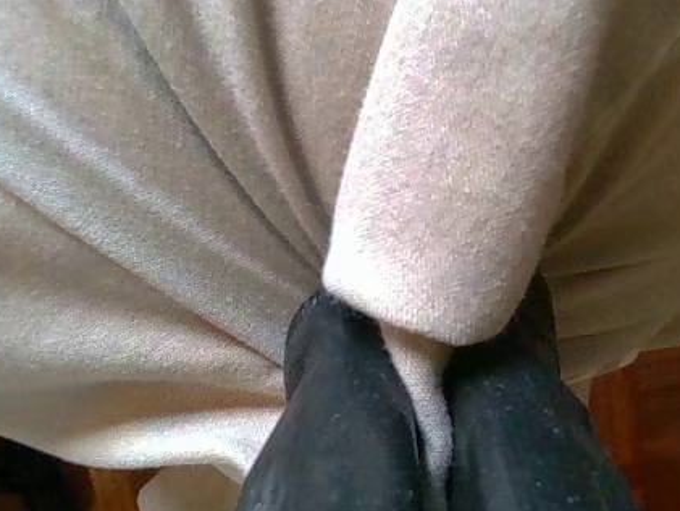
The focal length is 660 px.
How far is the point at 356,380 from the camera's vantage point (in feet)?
0.20

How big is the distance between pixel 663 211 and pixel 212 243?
0.204 feet

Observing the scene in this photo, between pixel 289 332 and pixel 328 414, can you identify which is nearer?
pixel 328 414

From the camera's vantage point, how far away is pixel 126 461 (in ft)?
0.37

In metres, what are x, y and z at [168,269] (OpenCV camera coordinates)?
(-0.023, 0.002, 0.091)

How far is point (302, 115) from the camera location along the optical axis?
0.07m

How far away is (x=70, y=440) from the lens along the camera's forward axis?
116 millimetres

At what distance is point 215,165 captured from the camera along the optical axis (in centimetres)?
8.3

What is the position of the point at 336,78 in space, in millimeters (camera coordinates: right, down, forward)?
(0, -19, 71)

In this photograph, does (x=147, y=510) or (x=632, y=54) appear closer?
(x=632, y=54)

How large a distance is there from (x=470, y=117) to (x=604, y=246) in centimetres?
4.5

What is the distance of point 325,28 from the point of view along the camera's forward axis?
0.07m

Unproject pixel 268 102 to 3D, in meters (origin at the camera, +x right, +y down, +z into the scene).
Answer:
(-0.008, -0.017, 0.075)

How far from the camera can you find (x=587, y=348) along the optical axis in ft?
0.36

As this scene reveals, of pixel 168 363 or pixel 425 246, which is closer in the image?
pixel 425 246

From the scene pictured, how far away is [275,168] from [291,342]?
21mm

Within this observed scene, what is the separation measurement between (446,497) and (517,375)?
14 millimetres

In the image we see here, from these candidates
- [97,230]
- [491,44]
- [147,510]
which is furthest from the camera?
[147,510]

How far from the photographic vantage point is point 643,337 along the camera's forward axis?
11.1cm

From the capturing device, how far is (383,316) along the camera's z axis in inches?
2.53

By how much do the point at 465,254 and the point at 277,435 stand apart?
2.5 cm

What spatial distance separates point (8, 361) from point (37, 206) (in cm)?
3.1

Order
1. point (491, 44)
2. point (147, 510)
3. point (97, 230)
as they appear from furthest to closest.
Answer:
point (147, 510), point (97, 230), point (491, 44)
